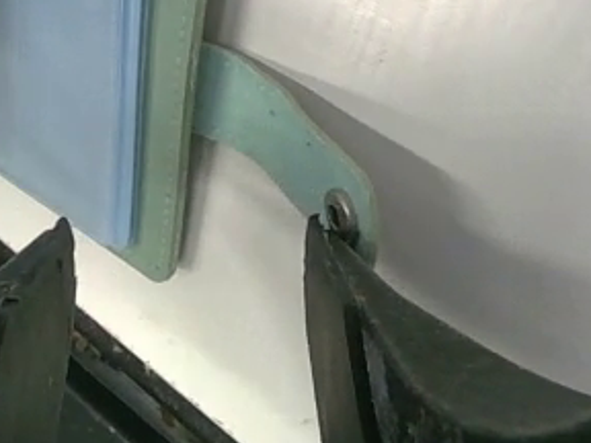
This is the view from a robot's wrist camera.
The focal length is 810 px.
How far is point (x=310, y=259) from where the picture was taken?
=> 14.5 centimeters
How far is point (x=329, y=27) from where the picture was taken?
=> 14.9 centimeters
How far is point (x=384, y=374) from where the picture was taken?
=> 8.6 centimeters
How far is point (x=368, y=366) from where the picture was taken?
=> 9.1 centimeters
